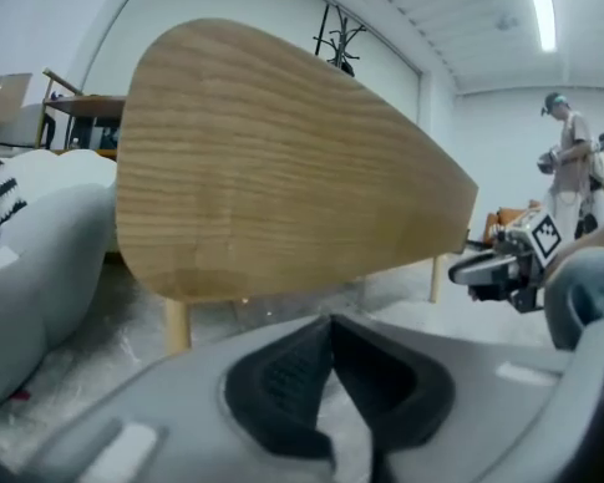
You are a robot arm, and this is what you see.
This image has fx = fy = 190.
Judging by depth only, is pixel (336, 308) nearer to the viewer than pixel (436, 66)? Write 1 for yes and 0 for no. 1
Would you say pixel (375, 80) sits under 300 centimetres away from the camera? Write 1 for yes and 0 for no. 1
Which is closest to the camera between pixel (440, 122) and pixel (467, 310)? Pixel (467, 310) is the nearer one.
